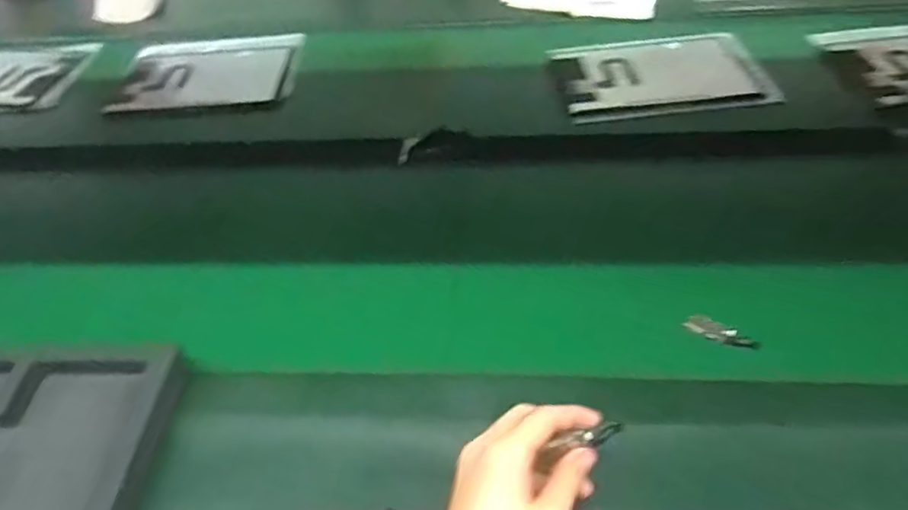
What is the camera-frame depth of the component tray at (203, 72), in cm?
93.5
